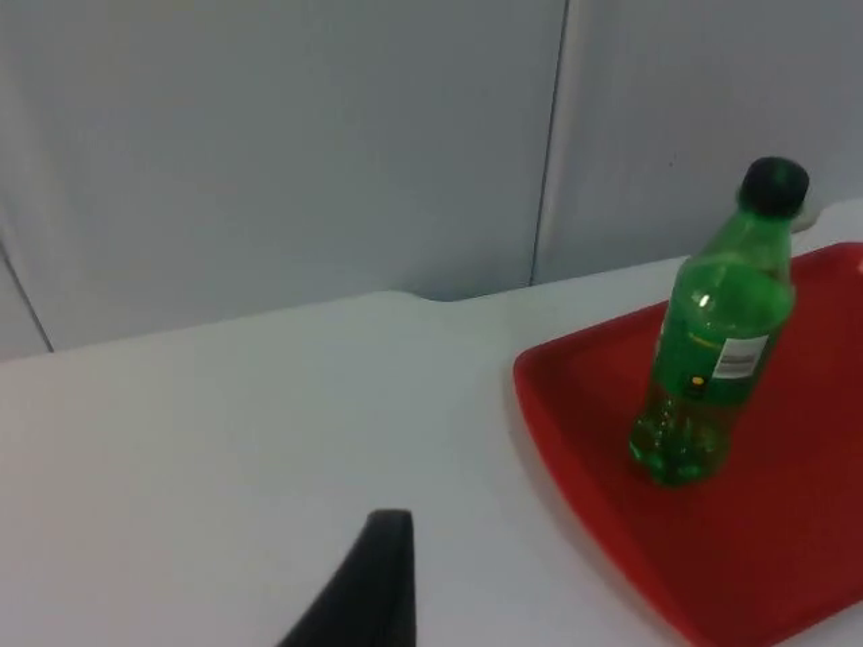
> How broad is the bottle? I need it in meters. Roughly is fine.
About 0.06 m.
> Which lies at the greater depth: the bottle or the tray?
The tray.
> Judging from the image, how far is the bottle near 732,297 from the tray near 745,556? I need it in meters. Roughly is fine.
About 0.19 m.
